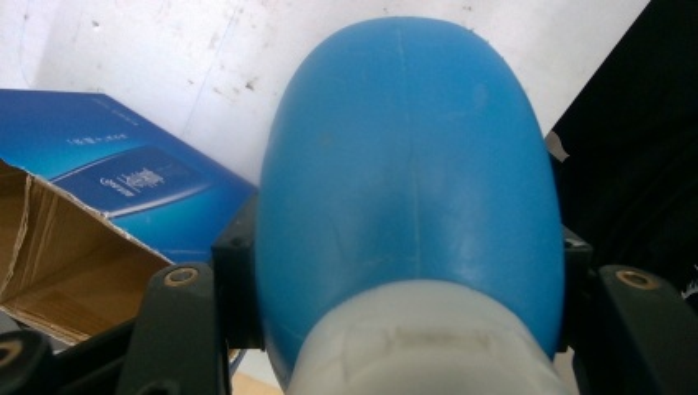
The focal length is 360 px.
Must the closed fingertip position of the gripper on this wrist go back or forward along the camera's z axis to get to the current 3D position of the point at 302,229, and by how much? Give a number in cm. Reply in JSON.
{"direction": "back", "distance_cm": 4.5}

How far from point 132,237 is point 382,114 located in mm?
192

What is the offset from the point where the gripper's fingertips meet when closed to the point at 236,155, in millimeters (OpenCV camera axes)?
(-122, -49, 240)

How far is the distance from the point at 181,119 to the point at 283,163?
0.32 meters

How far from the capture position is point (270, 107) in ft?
1.10

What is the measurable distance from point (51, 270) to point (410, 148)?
303mm

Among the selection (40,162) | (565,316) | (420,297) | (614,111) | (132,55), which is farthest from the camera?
(614,111)

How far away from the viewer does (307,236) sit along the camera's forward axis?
6.8 centimetres

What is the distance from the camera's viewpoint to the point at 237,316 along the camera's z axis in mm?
82

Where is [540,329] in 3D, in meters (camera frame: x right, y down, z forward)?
(0.037, 0.025, 0.068)

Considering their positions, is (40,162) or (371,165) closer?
(371,165)

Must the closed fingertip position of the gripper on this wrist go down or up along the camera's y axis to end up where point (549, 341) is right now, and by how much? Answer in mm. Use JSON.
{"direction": "down", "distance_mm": 21}

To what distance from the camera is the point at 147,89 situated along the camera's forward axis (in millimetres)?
342

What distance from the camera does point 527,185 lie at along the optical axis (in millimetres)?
70

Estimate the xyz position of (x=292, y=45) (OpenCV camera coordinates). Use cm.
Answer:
(-5.1, -13.7, 32.0)

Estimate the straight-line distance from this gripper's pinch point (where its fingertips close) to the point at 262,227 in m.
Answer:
0.05

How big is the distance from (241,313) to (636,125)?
488 mm

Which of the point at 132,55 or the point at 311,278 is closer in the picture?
the point at 311,278

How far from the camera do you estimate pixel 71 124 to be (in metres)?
0.27

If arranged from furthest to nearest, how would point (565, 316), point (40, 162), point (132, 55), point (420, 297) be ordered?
1. point (132, 55)
2. point (40, 162)
3. point (565, 316)
4. point (420, 297)

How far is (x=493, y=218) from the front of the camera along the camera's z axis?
6.6 cm

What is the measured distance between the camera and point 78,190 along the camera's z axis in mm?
208

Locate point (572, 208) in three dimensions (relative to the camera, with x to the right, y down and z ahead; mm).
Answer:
(277, 13, 442)

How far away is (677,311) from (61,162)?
0.948 ft

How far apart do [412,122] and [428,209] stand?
0.02 meters

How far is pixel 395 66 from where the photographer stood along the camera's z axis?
7.4 cm

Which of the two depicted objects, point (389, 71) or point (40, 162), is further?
point (40, 162)
